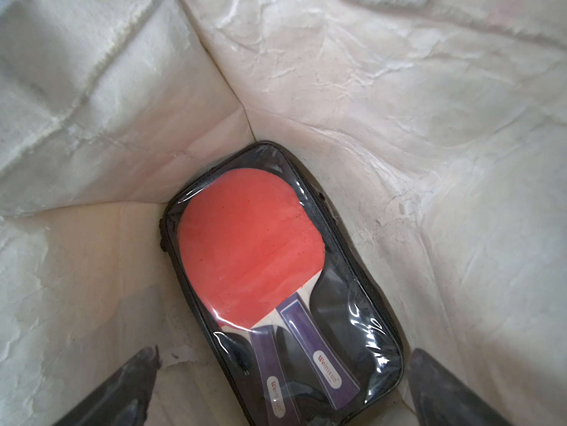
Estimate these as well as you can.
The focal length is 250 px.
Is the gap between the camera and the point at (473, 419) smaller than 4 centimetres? No
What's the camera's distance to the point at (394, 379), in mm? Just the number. 233
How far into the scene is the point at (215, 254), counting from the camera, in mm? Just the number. 279
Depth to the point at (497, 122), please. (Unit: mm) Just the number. 92
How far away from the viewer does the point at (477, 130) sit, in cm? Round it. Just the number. 10
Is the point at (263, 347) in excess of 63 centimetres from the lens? No
